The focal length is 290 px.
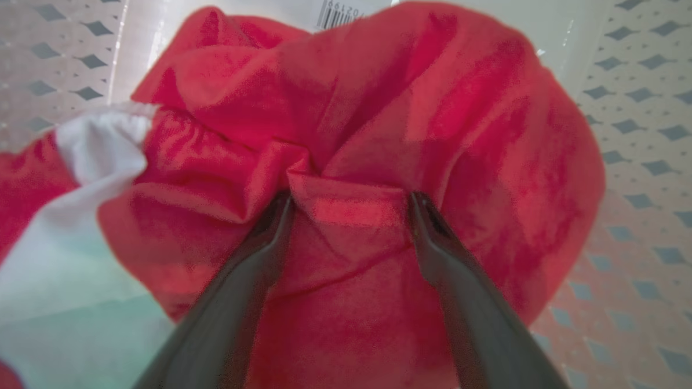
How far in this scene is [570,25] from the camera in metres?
0.13

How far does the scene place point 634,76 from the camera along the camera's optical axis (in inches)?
4.42

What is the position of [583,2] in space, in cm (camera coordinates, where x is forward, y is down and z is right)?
(12.7, -9.2, 11.3)

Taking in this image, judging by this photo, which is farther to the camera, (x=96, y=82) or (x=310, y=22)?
(x=310, y=22)

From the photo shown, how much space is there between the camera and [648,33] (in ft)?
0.36

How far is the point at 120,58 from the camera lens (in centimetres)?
10.3

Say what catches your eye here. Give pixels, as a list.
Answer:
- red clothing (379, 129)

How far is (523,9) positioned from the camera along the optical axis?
0.13m

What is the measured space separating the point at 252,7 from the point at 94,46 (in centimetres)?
6.5

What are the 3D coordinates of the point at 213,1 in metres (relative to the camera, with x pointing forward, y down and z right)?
(0.120, -0.086, -0.059)

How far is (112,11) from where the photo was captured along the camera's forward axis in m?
0.09

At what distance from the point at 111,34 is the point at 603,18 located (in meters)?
0.21

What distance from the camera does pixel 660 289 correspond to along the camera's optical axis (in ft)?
0.30

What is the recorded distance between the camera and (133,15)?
101mm

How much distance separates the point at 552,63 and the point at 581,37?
0.02 metres

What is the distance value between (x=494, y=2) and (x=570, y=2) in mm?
38
